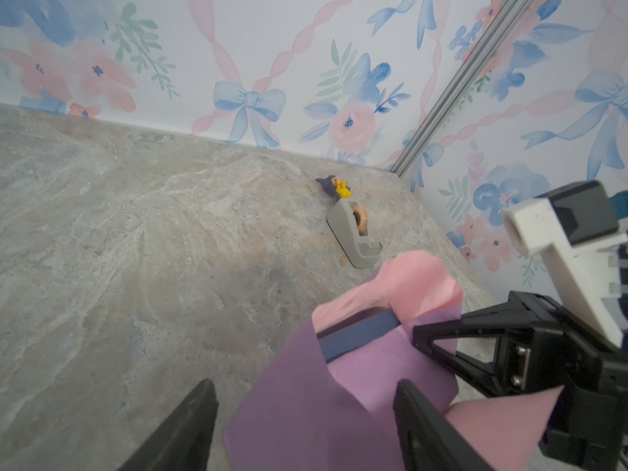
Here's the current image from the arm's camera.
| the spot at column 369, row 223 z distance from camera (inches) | 22.4 |
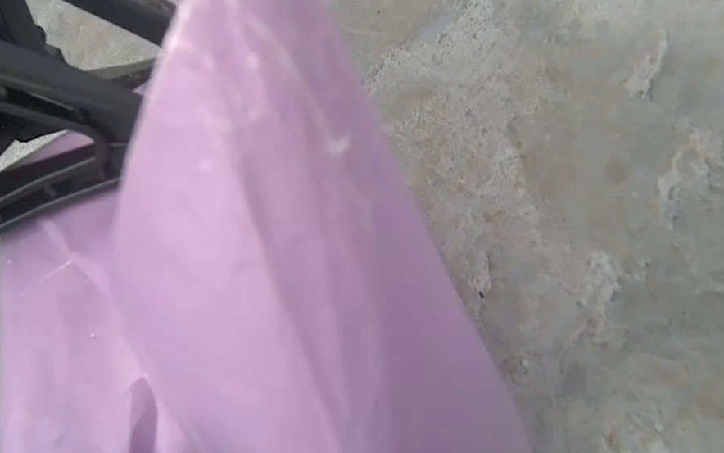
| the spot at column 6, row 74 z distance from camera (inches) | 4.0 |
